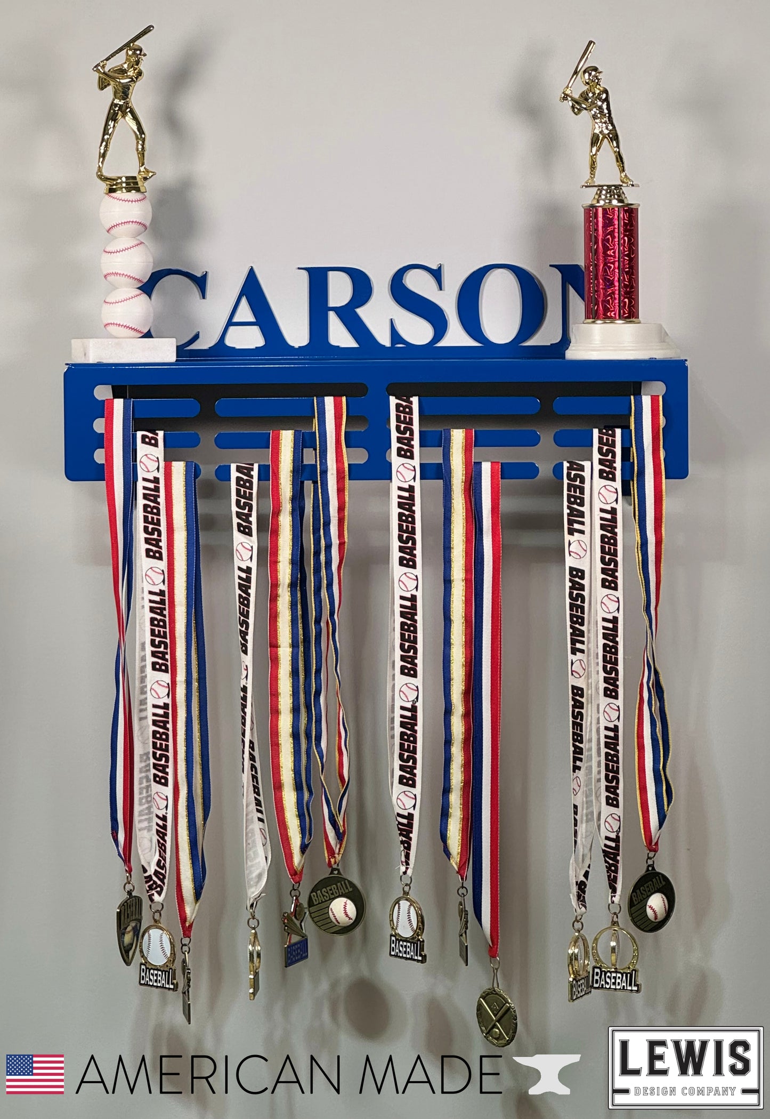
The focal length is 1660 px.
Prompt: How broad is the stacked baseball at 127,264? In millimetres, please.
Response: ~38 millimetres

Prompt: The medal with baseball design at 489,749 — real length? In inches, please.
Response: ~18.1 inches

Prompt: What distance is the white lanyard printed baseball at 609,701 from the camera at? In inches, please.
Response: ~51.2 inches

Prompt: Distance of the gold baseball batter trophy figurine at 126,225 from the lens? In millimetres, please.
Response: ~1276 millimetres

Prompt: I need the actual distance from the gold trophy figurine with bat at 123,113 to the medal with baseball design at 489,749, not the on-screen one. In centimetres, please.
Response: ~57.4 centimetres

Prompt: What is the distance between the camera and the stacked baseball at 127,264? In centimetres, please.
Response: ~127.8 centimetres

